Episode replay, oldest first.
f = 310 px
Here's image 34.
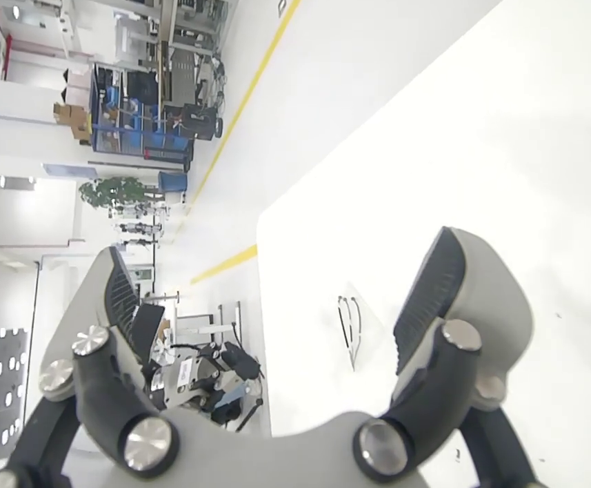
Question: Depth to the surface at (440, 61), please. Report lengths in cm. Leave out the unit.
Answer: 32.4

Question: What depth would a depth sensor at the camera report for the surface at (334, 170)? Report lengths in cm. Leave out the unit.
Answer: 49.8

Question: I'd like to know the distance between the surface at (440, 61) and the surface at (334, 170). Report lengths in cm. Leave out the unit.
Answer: 20.7

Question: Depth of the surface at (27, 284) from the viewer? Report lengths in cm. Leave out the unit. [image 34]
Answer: 521.1

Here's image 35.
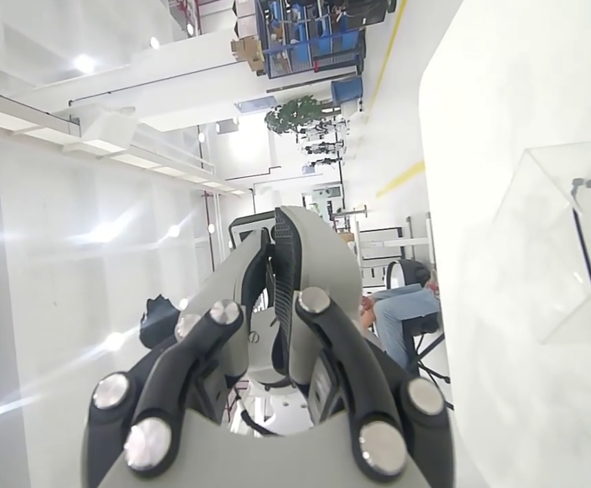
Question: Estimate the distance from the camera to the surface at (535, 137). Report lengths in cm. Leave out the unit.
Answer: 26.4

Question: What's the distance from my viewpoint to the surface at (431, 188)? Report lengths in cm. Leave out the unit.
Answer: 53.2

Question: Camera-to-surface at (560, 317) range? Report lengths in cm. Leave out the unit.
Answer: 26.1

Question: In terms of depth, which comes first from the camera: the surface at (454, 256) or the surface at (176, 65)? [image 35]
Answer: surface at (454, 256)

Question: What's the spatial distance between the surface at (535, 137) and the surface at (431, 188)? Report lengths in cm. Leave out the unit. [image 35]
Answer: 27.0

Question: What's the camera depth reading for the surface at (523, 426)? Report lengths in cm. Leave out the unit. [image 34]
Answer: 26.7

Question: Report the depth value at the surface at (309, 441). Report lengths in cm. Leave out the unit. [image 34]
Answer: 6.4

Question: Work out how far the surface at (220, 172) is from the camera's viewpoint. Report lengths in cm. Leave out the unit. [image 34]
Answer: 374.4

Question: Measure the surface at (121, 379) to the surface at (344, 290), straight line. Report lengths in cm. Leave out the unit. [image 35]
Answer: 6.5

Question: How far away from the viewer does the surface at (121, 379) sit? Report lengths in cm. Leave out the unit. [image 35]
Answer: 7.0

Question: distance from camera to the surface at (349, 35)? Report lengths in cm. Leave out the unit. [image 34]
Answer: 157.0

